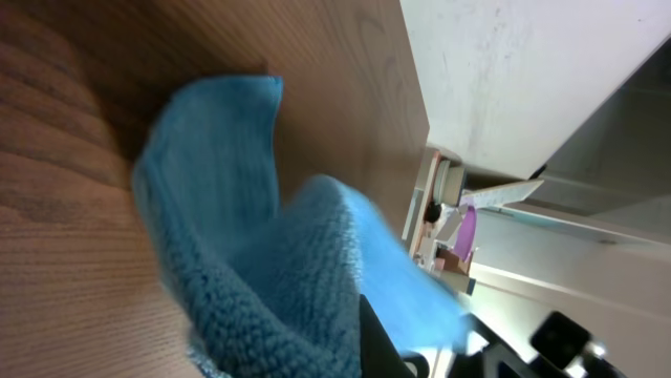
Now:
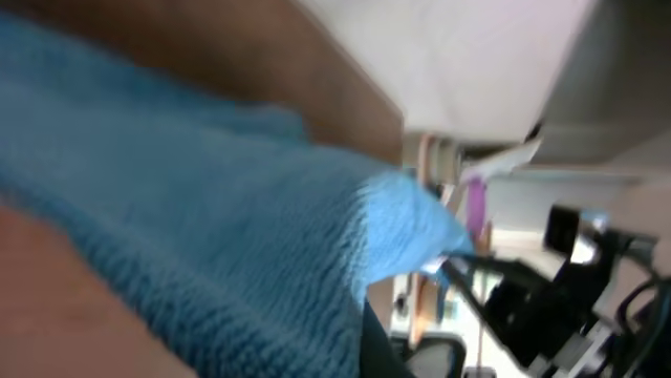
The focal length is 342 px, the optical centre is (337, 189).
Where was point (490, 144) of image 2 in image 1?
[493, 175]
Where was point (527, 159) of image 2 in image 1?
[521, 198]
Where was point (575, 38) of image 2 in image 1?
[620, 85]
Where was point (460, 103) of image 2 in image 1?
[486, 127]
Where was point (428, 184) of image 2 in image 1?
[431, 200]
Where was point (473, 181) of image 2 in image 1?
[469, 208]
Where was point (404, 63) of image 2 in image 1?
[453, 75]
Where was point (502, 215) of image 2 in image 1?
[481, 249]
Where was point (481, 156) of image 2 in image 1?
[481, 188]
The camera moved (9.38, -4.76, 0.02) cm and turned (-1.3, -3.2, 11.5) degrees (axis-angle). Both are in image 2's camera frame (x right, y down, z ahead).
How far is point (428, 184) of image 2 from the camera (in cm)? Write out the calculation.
Match in image 1: (431, 200)
Lens distortion: small
Corrected for the turn = (431, 200) rotated by (1.3, 3.2, -11.5) degrees = (451, 171)
Parallax in x = 451 - 428 = 23 px
Pixels from centre = 451 - 337 = 114 px
Depth = (focal length * move right - pixels from centre * move ahead) / parallax = (342 * 9.38 - 114 * 0.02) / 23 = (3207.96 - 2.28) / 23 = 3205.68 / 23 = 139.4 cm
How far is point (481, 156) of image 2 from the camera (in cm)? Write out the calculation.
Match in image 1: (481, 188)
Lens distortion: small
Corrected for the turn = (481, 188) rotated by (1.3, 3.2, -11.5) degrees = (500, 149)
Parallax in x = 500 - 481 = 19 px
Pixels from centre = 500 - 337 = 163 px
Depth = (focal length * move right - pixels from centre * move ahead) / parallax = (342 * 9.38 - 163 * 0.02) / 19 = (3207.96 - 3.26) / 19 = 3204.7 / 19 = 168.7 cm
